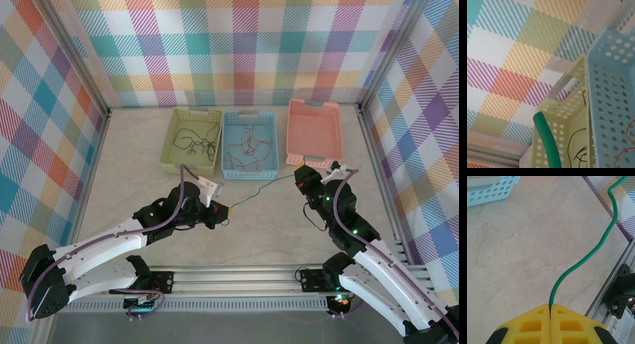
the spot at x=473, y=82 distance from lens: 31.3 in.
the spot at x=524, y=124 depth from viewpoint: 36.0 in.
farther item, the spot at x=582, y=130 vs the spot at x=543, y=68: The spot at x=543, y=68.
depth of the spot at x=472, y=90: 32.0 in.
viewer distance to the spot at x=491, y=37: 27.5 in.
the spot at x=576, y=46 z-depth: 28.2 in.
